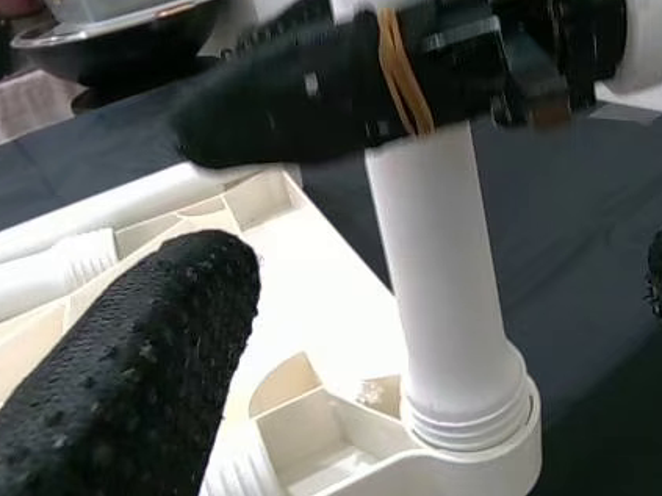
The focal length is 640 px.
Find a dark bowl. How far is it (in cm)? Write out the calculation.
Location: (146, 53)
Endpoints: (33, 65), (206, 38)
Span in pixels = sqrt((206 - 33)^2 + (65 - 38)^2) = 175 px
True span: about 24.6 cm
Distance = focal length * true span / span in pixels = 640 * 24.6 / 175 = 90.0 cm
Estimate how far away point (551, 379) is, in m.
0.28
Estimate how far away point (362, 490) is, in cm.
22.2
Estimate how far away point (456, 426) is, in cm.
22.5
